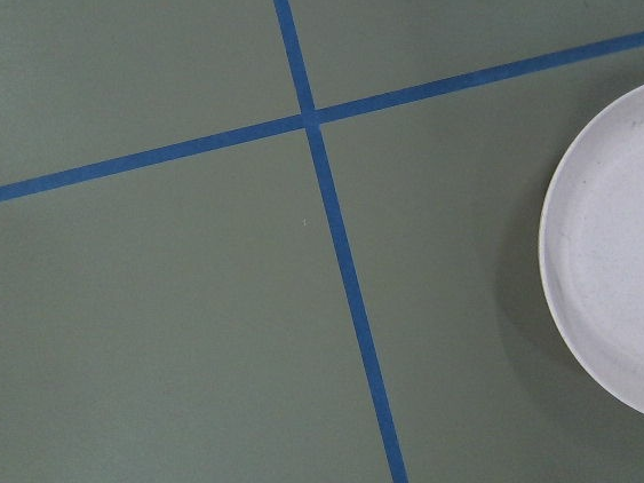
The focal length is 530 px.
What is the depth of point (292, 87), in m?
0.363
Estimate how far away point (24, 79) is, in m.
0.359
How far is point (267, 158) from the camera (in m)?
0.362
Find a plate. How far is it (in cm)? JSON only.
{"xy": [613, 214], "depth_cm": 36.2}
